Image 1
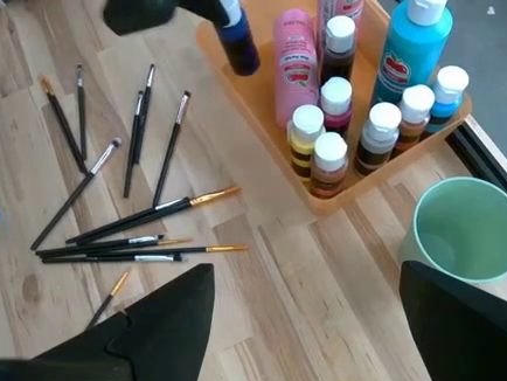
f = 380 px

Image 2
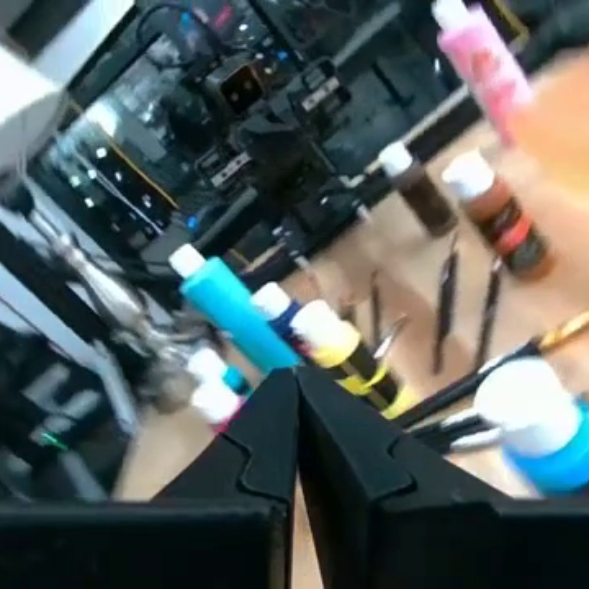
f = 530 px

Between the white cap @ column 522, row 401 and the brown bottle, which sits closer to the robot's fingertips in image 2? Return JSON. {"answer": "white cap"}
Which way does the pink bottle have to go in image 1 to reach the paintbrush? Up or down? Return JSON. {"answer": "down"}
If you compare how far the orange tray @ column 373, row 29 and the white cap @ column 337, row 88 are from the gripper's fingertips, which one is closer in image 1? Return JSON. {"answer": "white cap"}
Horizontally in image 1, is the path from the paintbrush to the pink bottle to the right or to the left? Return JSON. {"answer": "right"}
